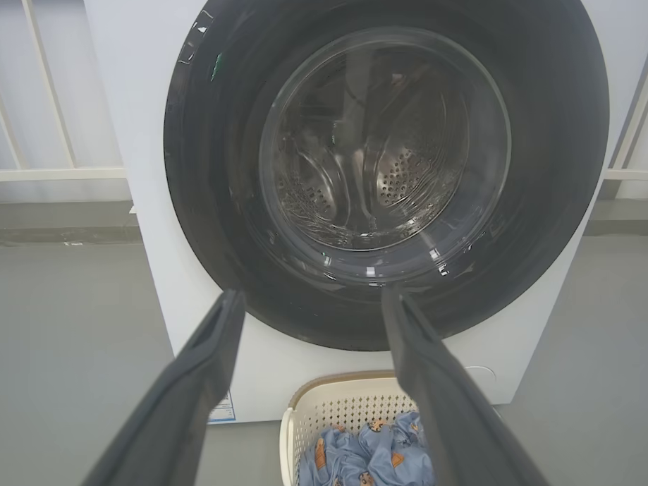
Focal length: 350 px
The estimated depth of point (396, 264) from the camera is 19.4 in.
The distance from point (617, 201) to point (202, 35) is 70.2 in.
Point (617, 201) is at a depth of 57.5 in.
